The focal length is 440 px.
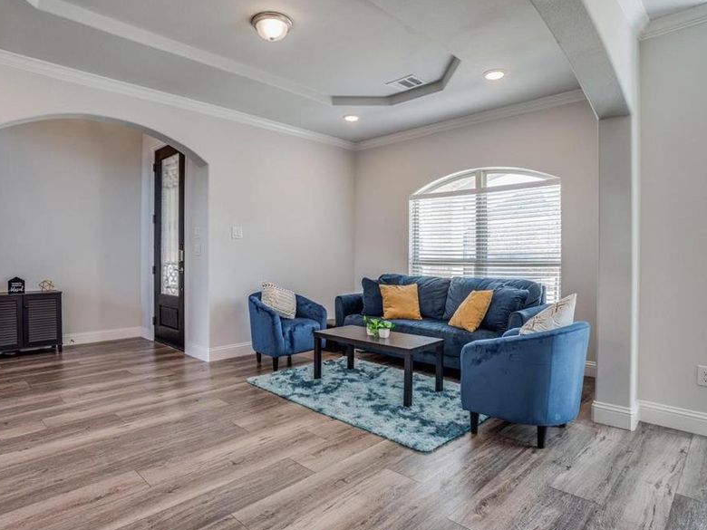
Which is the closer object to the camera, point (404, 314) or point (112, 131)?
point (404, 314)

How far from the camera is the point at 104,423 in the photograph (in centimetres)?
297

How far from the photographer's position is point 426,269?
553cm

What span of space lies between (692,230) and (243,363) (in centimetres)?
398

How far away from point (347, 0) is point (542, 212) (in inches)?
114

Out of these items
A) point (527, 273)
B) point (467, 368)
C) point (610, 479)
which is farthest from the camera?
point (527, 273)

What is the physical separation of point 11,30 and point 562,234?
4831 mm

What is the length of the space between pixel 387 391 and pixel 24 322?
4.11 metres

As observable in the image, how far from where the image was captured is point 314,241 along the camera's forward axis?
228 inches

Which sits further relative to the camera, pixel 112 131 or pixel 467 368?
pixel 112 131

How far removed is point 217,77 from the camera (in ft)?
12.6

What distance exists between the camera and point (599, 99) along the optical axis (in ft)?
9.34

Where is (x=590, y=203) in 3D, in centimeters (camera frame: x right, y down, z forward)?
(224, -58, 422)

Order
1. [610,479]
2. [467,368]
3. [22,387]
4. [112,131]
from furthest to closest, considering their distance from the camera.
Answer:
[112,131] > [22,387] > [467,368] > [610,479]

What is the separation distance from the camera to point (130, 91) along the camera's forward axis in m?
4.01

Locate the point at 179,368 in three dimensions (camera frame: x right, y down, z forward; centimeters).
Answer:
(-179, 106, 443)

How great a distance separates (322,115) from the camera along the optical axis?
495 centimetres

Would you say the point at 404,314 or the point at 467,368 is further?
the point at 404,314

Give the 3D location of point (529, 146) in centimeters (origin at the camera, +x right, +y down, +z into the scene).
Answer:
(182, -123, 460)

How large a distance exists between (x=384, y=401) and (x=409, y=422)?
1.41 feet

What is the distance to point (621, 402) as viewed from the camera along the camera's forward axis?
3035 millimetres

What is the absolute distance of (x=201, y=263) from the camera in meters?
4.78

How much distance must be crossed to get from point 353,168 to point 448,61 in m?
2.73
